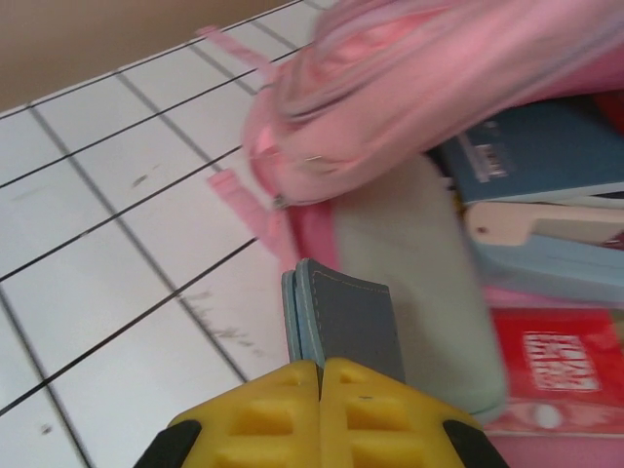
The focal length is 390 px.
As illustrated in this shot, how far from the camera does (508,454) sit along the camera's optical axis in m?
0.220

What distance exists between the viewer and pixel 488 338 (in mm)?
192

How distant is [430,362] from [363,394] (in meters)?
0.127

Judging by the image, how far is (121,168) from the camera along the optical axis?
14.45 inches

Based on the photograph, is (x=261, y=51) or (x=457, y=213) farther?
(x=261, y=51)

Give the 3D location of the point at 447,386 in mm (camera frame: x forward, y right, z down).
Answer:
(179, 63, 69)

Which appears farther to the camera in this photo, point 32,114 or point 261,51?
point 261,51

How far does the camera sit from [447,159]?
29.0 cm

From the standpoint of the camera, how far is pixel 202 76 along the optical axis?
456mm

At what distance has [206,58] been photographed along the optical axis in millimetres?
478

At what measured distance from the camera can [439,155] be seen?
29.9 cm

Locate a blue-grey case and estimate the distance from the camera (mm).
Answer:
[346,316], 119 mm

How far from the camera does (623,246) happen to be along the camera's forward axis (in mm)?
291

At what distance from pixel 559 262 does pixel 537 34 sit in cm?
21.1

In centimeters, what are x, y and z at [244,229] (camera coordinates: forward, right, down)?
(33.0, -5.8, -0.7)

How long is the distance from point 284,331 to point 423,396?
0.218 metres

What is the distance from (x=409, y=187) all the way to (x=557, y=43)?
17.0cm

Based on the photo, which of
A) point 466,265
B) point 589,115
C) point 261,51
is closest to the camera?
point 466,265
